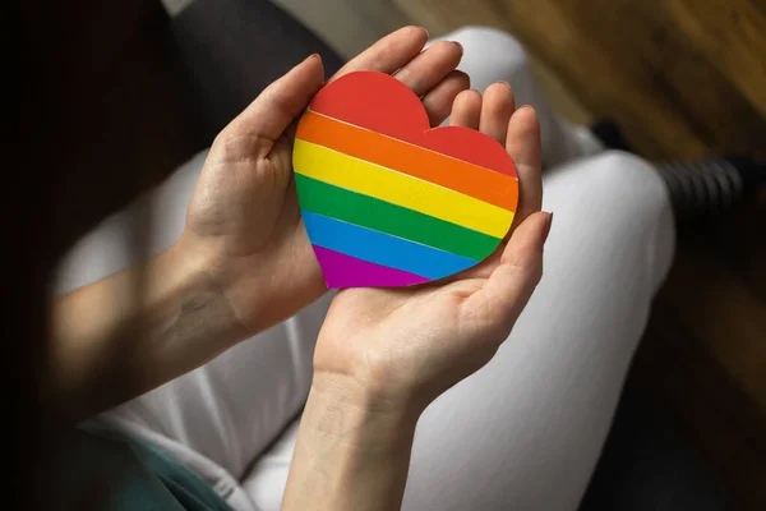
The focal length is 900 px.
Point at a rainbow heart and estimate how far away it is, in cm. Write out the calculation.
Location: (397, 187)
Endpoints: (298, 125), (494, 248)
Apparent size = sqrt((494 - 298)^2 + (248 - 125)^2) = 231 px
Actual size: about 10.7 cm
Distance = focal length * actual size / apparent size = 900 * 10.7 / 231 = 41.7 cm
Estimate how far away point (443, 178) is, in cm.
41.3
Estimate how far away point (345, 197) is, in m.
0.419
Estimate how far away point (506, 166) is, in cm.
40.3
